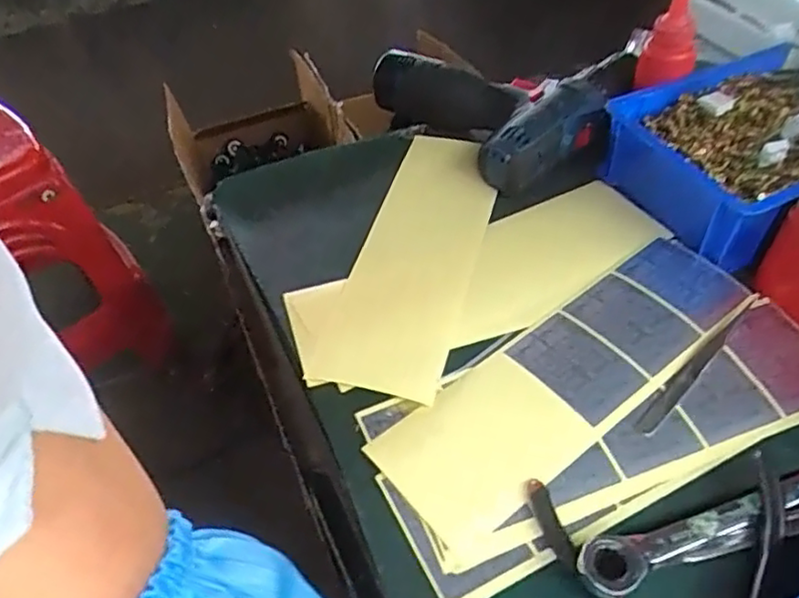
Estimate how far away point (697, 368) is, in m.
0.406
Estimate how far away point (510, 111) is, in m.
0.556
